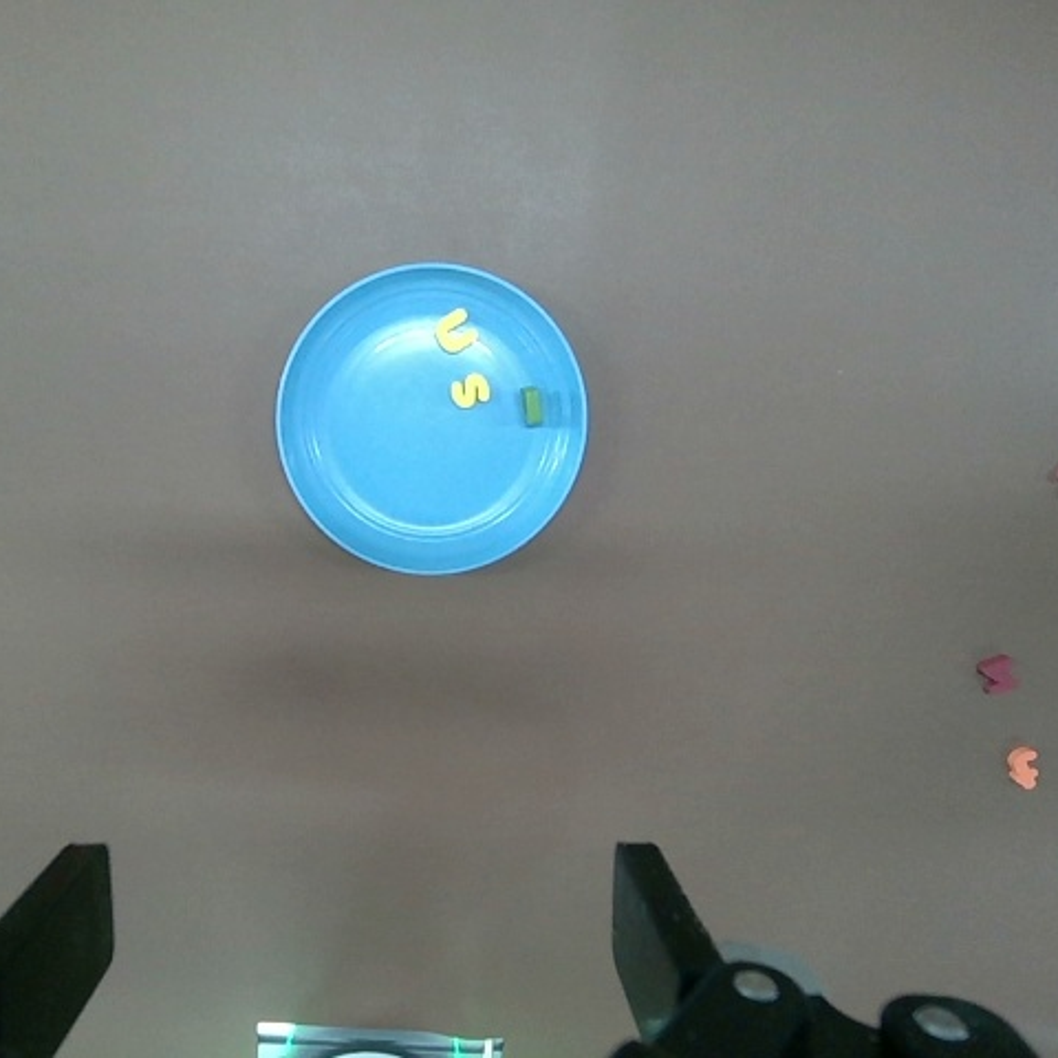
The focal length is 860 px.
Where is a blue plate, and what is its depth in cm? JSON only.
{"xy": [393, 468], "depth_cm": 56.3}
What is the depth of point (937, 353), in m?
0.561
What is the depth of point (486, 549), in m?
0.565
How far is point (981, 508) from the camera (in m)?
0.584
